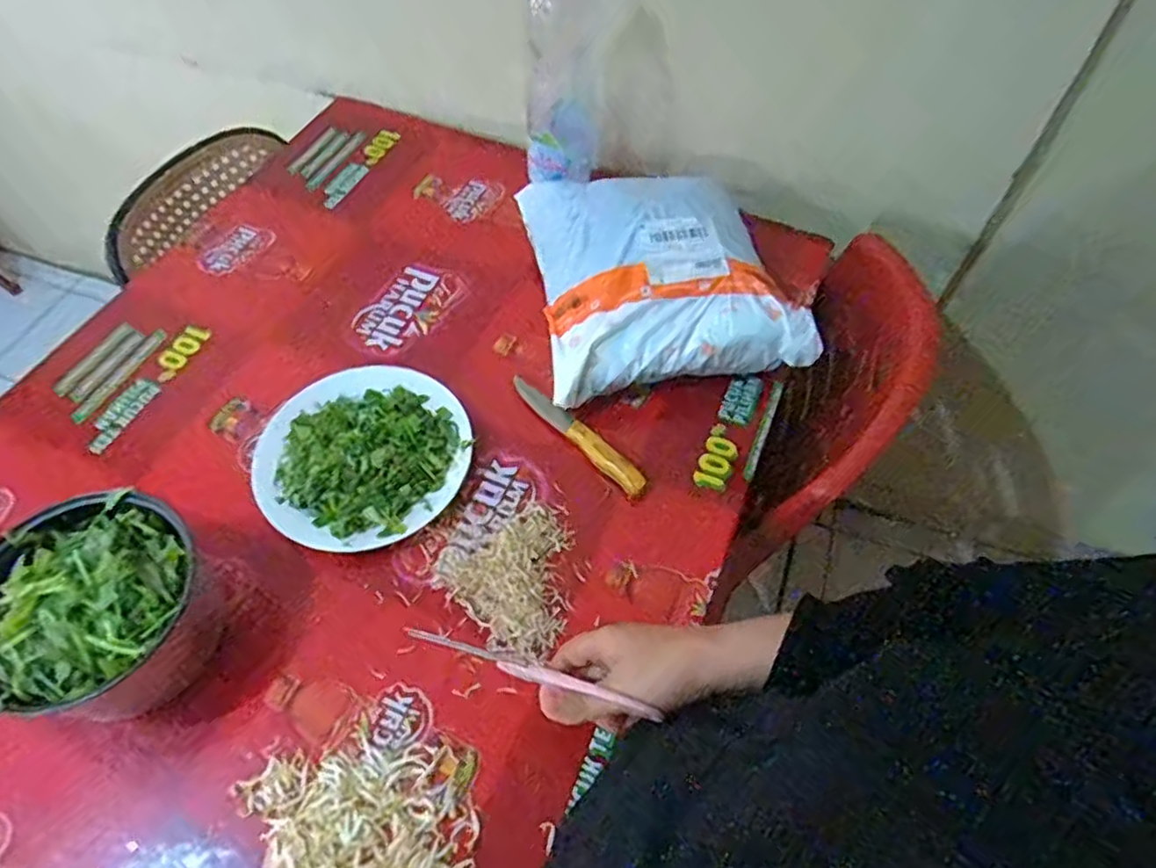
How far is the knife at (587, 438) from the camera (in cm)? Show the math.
Edges: (516, 375), (644, 493)
Real size across the line of sight ~ 18.8 cm
Size in pixels = sqrt((644 - 516)**2 + (493 - 375)**2) = 174 px
Focal length ~ 680 px
Distance = focal length * real size / size in pixels = 680 * 18.8 / 174 = 73.5 cm
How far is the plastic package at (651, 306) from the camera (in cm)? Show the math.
Edges: (551, 359), (812, 312)
Real size across the line of sight ~ 30.1 cm
Size in pixels = sqrt((812 - 551)**2 + (359 - 312)**2) = 265 px
Distance = focal length * real size / size in pixels = 680 * 30.1 / 265 = 77.2 cm
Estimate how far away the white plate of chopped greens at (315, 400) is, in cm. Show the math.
Edges: (250, 459), (472, 459)
Real size across the line of sight ~ 23.0 cm
Size in pixels = 472 - 250 = 222 px
Distance = focal length * real size / size in pixels = 680 * 23.0 / 222 = 70.5 cm
